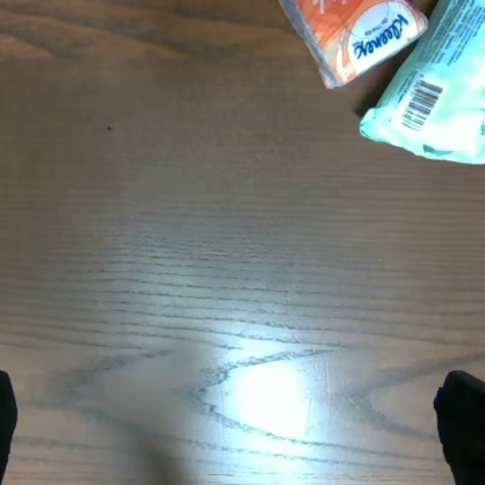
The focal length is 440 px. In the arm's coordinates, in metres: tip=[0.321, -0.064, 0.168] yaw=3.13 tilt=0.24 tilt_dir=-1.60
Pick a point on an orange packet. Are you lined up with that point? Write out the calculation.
Orange packet: at (354, 31)
Where the gripper would land: (218, 236)
Error right in the image ≈ 0.064 m
Error up in the image ≈ 0.109 m
Image right, in the arm's axes = (cos(yaw), sin(yaw)) = (cos(3.13), sin(3.13)) = (-1.000, 0.012)
Image up, in the arm's axes = (-sin(yaw), cos(yaw)) = (-0.012, -1.000)
Move = error right * image right + error up * image up = 0.064 * (-1.000, 0.012) + 0.109 * (-0.012, -1.000) = (-0.065, -0.108) m
Goal = tip + move = (0.321, -0.064) + (-0.065, -0.108) = (0.256, -0.172) m
Distance to move = sqrt((-0.065)^2 + (-0.108)^2) = 0.126 m
Lined up (within 0.02 m)? 0.126 >= 0.02, so no
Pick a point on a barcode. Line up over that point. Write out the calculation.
Barcode: at (426, 92)
Where the gripper would land: (218, 236)
Error right in the image ≈ 0.102 m
Error up in the image ≈ 0.082 m
Image right, in the arm's axes = (cos(yaw), sin(yaw)) = (cos(3.13), sin(3.13)) = (-1.000, 0.012)
Image up, in the arm's axes = (-sin(yaw), cos(yaw)) = (-0.012, -1.000)
Move = error right * image right + error up * image up = 0.102 * (-1.000, 0.012) + 0.082 * (-0.012, -1.000) = (-0.103, -0.081) m
Goal = tip + move = (0.321, -0.064) + (-0.103, -0.081) = (0.218, -0.145) m
Distance to move = sqrt((-0.103)^2 + (-0.081)^2) = 0.131 m
Lined up before moving (within 0.02 m)? 0.131 >= 0.02, so no
